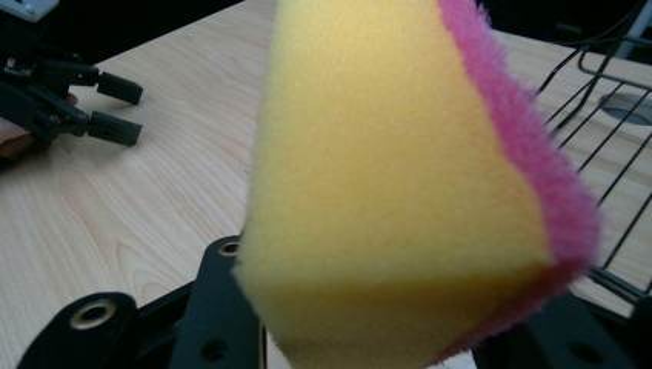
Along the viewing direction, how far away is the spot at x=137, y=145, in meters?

0.323 meters

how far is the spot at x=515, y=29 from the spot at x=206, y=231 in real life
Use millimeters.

1639 millimeters

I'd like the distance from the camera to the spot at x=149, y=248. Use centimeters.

23.8 centimeters

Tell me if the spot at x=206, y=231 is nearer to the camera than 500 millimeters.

Yes

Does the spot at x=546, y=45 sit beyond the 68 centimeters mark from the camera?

No

